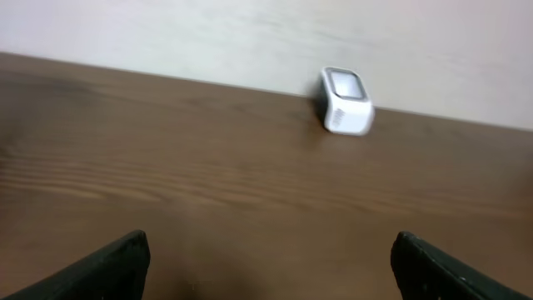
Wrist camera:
1. Is the blurred scanner inside 0.2 m of the manipulator's finger tips? (Y/N)
N
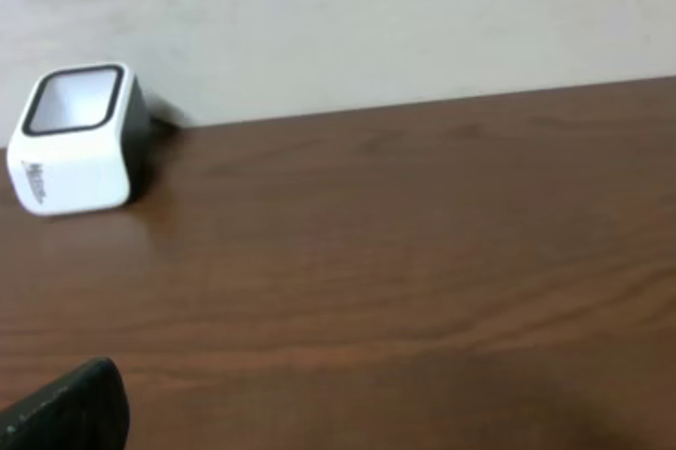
2. Is the scanner inside 0.61 m of the manipulator's finger tips? (Y/N)
Y
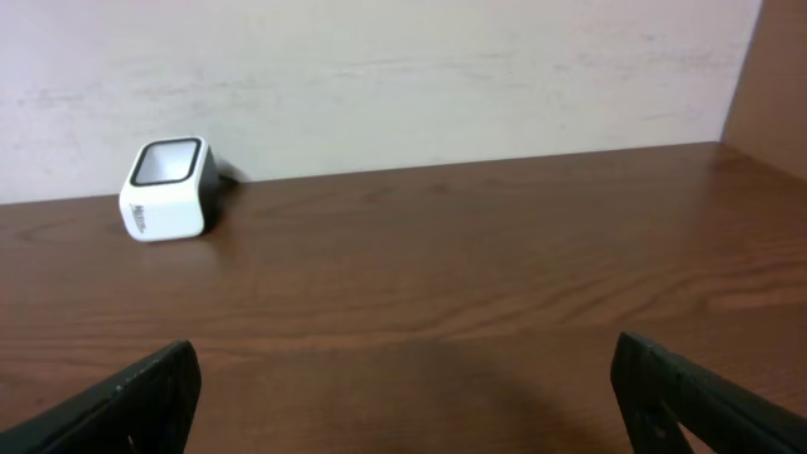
3. Is the white scanner inside 0.94 m of the manipulator's finger tips? (Y/N)
Y
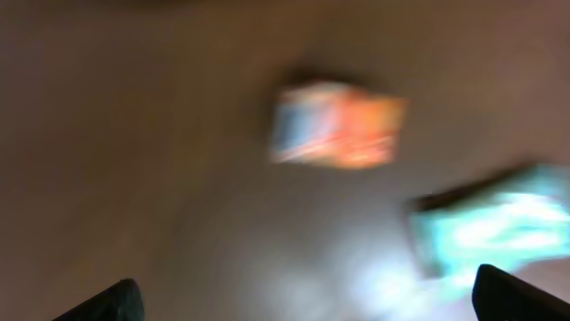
4. Is the teal packet at (500, 223) inside 0.1 m of the manipulator's finger tips? (Y/N)
N
